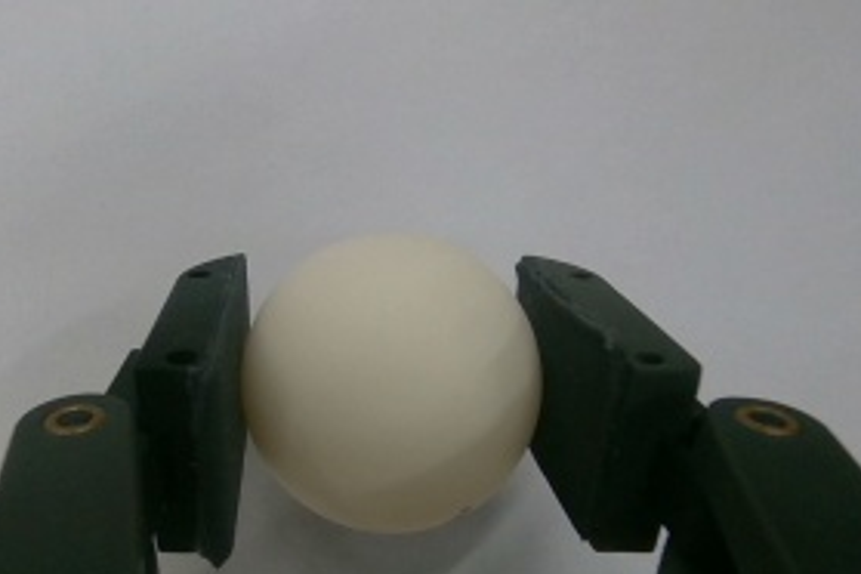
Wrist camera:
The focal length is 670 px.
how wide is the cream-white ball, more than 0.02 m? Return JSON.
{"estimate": true}
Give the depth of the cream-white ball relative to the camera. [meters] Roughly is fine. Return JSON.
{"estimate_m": 0.07}
